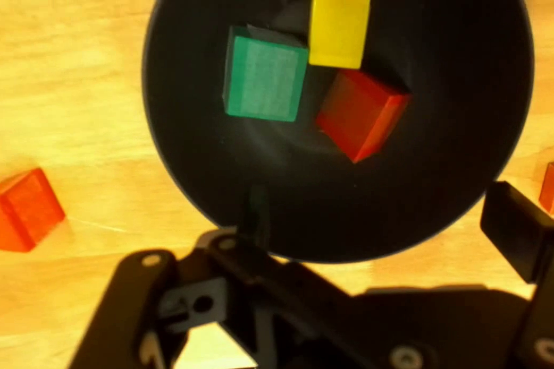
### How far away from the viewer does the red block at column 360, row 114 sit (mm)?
215 millimetres

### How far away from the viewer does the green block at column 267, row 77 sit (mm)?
195 millimetres

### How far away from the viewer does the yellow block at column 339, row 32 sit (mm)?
188 millimetres

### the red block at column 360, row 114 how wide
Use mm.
43 millimetres

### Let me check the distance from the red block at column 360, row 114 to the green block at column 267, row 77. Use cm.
5.5 centimetres

